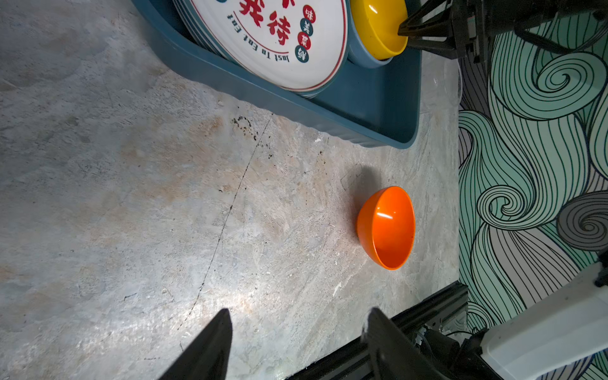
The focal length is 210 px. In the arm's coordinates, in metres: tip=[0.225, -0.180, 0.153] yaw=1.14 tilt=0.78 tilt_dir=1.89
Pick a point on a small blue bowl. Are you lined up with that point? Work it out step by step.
Small blue bowl: at (357, 53)
Spot straight below the gripper: (210, 254)
Error right in the image ≈ 0.177 m
Error up in the image ≈ 0.239 m
Image right, in the arm's axes = (cos(yaw), sin(yaw)) = (cos(1.14), sin(1.14)) = (0.418, 0.909)
Image up, in the arm's axes = (-sin(yaw), cos(yaw)) = (-0.909, 0.418)
Move = error right * image right + error up * image up = 0.177 * (0.418, 0.909) + 0.239 * (-0.909, 0.418) = (-0.143, 0.261) m
Target = tip + move = (0.225, -0.180) + (-0.143, 0.261) = (0.082, 0.081) m
Length of the move = sqrt((-0.143)^2 + 0.261^2) = 0.298 m
Lined up (within 0.02 m)? 0.298 >= 0.02, so no
